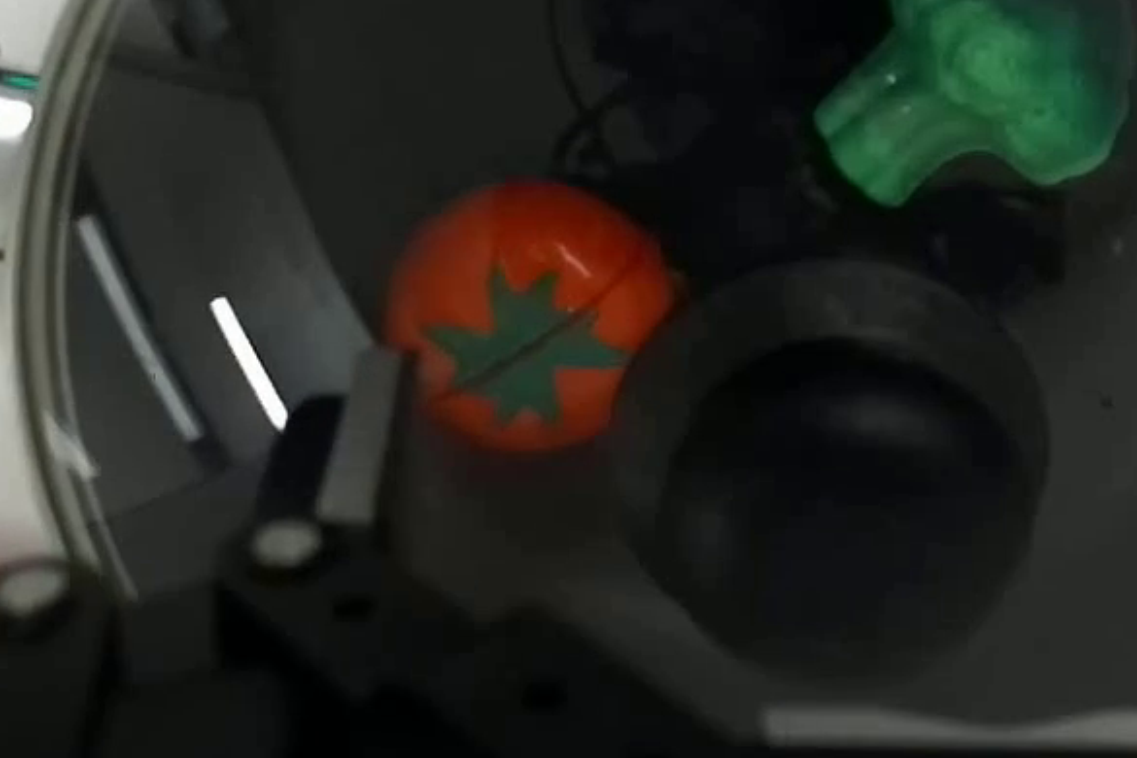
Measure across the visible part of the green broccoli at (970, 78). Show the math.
Actual size ≈ 5.0 cm
Opposite edges: (859, 64), (1127, 99)
Apparent size = √((1127 - 859)² + (99 - 64)²) = 270 px
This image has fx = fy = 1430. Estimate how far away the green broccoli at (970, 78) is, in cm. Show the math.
Distance = focal length × actual size / apparent size = 1430 × 5.0 / 270 = 26.5 cm
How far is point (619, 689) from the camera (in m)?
0.09
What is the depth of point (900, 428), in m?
0.17
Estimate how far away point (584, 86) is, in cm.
30.9
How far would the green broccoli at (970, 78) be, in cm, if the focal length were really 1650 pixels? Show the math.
Distance = focal length × actual size / apparent size = 1650 × 5.0 / 270 = 30.6 cm
